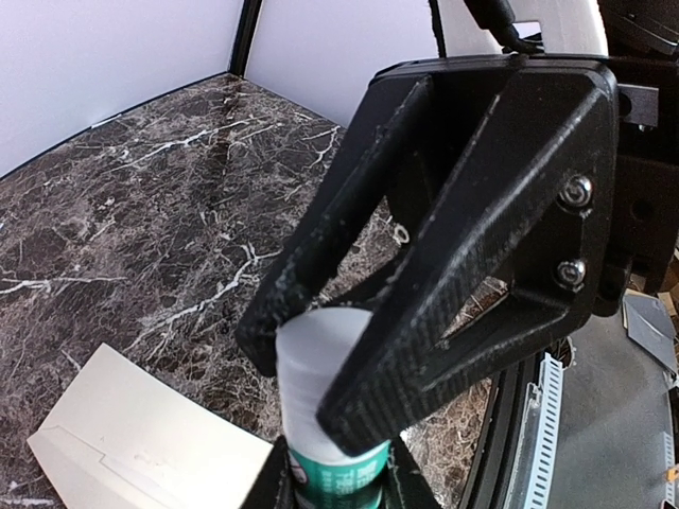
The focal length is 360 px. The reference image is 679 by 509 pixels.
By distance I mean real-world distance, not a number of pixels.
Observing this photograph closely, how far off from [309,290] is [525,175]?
4.7 centimetres

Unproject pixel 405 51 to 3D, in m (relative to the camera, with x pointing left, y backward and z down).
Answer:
(-0.146, -0.624, -0.399)

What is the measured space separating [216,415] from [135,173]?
34.6 centimetres

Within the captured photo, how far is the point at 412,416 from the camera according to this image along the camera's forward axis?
60 millimetres

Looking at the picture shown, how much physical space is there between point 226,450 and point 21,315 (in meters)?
0.251

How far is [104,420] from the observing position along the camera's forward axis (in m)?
0.253

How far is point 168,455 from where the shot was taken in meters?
0.255

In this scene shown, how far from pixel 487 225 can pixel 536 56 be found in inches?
2.44

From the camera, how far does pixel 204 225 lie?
16.99 inches

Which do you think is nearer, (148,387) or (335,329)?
(335,329)

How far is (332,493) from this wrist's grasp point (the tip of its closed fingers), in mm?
26

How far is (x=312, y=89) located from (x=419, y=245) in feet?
2.647

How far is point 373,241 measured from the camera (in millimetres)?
508

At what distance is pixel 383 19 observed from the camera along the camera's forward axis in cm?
60.2

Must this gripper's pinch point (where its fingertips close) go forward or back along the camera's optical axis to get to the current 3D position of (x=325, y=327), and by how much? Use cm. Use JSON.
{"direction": "back", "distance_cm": 2.5}

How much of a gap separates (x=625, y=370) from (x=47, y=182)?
999 millimetres

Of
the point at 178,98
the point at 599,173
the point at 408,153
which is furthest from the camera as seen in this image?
the point at 178,98

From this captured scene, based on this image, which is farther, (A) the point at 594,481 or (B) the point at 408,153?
(A) the point at 594,481

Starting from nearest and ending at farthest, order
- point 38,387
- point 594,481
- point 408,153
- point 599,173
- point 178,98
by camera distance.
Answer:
point 599,173 < point 408,153 < point 38,387 < point 594,481 < point 178,98

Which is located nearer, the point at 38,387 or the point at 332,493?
the point at 332,493

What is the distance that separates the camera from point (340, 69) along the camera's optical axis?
2.326ft

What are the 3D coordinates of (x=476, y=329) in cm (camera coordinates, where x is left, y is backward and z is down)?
(-3.1, -7.3, 1.6)

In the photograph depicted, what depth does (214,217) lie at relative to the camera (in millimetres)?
445

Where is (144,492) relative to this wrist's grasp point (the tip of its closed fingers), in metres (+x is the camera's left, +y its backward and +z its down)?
(0.154, -0.135, 0.139)

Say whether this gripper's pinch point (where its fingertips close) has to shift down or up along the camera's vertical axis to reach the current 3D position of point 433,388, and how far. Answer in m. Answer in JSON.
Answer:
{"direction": "up", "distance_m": 0.030}

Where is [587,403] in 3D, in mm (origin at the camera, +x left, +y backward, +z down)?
(-390, -428, 224)

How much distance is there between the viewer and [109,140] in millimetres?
477
